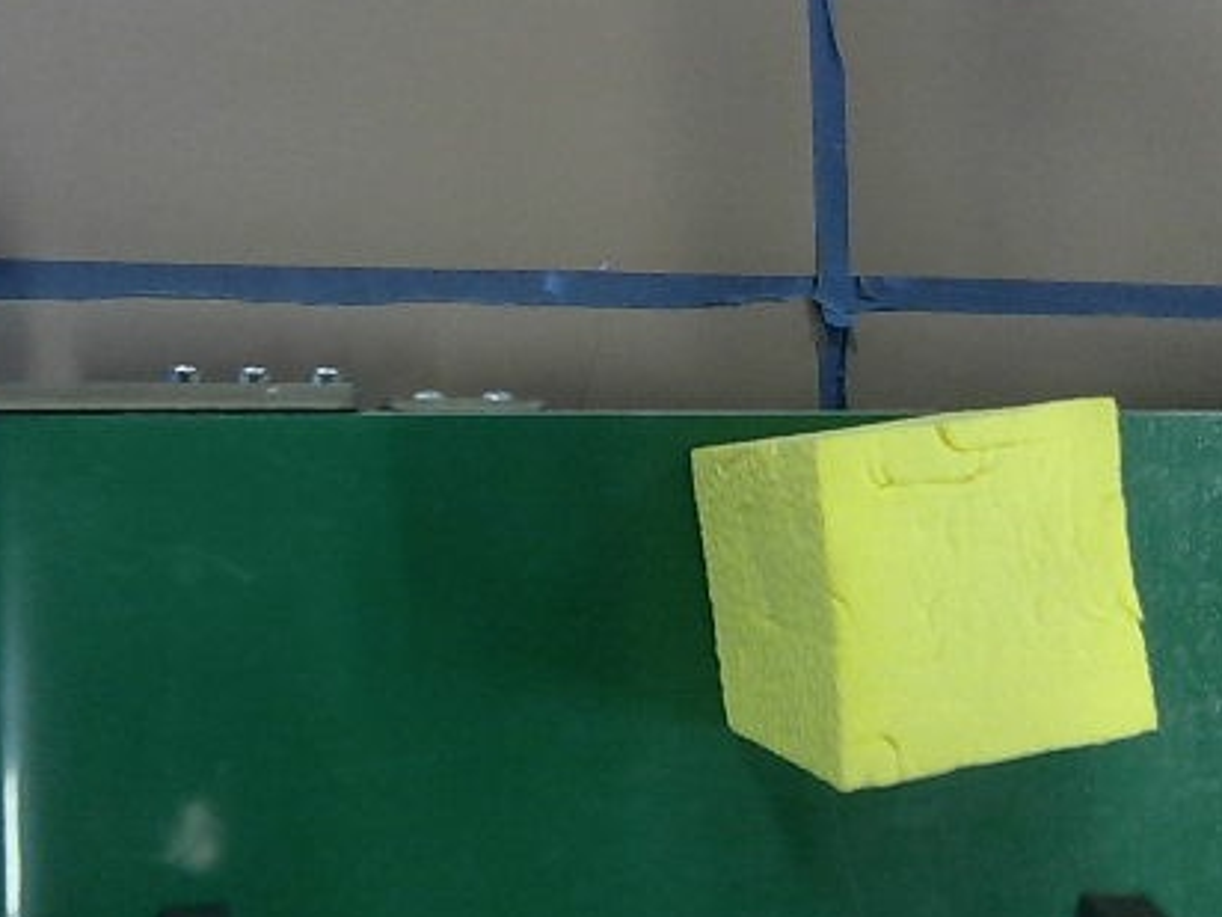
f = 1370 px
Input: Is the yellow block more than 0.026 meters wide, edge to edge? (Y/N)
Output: Y
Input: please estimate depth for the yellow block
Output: The depth of the yellow block is 0.217 meters.
